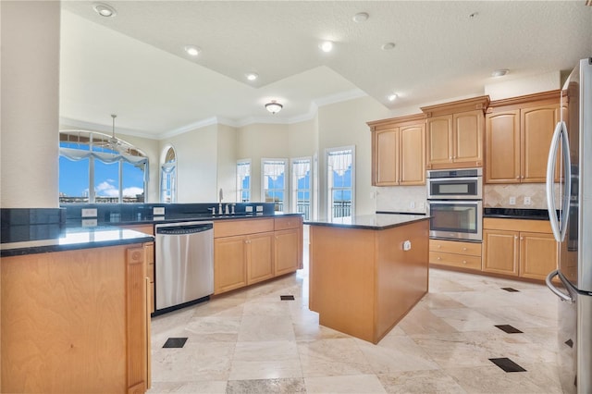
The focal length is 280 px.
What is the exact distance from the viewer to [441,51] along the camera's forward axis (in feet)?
10.1

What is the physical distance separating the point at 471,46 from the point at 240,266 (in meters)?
3.53

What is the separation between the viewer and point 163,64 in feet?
13.9

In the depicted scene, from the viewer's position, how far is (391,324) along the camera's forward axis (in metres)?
2.38

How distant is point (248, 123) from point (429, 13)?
5355 mm

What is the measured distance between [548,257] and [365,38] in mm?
3461

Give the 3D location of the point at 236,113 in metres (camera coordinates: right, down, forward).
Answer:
(-1.45, -2.03, 6.77)

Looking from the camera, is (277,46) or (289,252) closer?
(277,46)

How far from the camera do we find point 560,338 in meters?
1.62

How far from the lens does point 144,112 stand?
6.71 metres

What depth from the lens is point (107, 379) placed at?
1335 mm

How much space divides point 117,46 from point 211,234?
115 inches

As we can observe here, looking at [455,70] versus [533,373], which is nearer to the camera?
[533,373]

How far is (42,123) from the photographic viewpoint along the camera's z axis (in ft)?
5.47

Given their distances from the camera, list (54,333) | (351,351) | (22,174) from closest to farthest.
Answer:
(54,333) < (22,174) < (351,351)

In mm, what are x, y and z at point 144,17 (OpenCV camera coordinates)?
(-1310, -1558, 2412)

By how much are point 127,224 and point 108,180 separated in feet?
24.1

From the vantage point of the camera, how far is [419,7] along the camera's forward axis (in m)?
2.36

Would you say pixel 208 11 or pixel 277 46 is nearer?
pixel 208 11

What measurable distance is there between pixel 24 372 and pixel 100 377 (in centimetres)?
30

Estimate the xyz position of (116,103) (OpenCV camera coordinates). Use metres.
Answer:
(-3.91, -2.04, 6.05)

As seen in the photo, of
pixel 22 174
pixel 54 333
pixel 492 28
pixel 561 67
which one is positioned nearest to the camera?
pixel 54 333

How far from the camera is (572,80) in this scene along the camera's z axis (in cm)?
150
